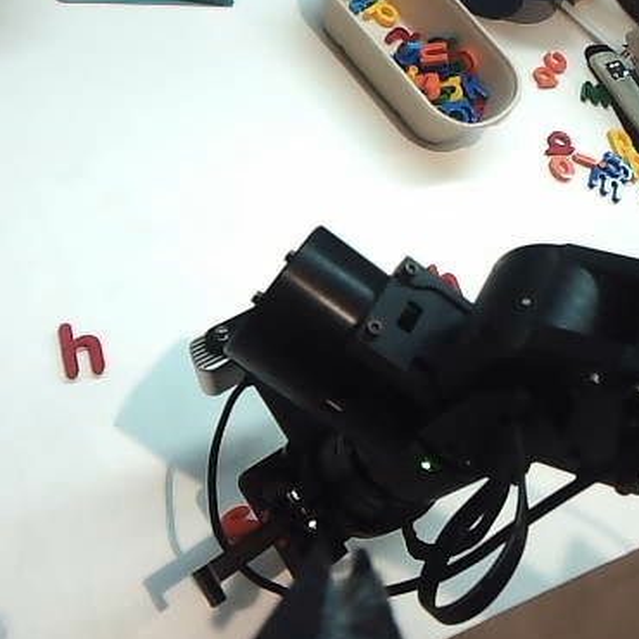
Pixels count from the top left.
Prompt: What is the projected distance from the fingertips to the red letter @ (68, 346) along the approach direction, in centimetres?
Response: ~29.8 centimetres.

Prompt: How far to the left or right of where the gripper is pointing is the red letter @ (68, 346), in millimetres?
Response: Left 189 millimetres.

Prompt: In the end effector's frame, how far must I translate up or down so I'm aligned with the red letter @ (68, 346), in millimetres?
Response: Down 176 millimetres.

